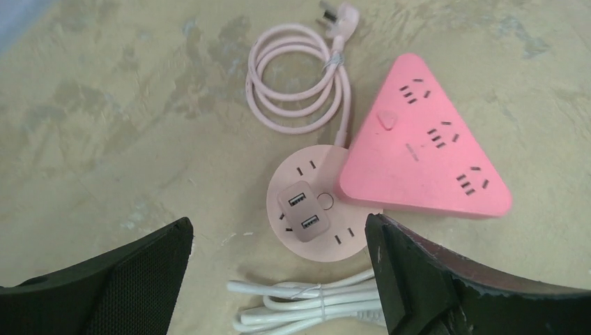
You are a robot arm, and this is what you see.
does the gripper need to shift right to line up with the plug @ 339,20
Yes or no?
yes
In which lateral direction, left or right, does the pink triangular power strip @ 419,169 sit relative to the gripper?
right
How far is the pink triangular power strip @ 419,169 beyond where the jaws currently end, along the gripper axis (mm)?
72 mm
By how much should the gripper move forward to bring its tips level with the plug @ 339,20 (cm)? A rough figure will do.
22 cm
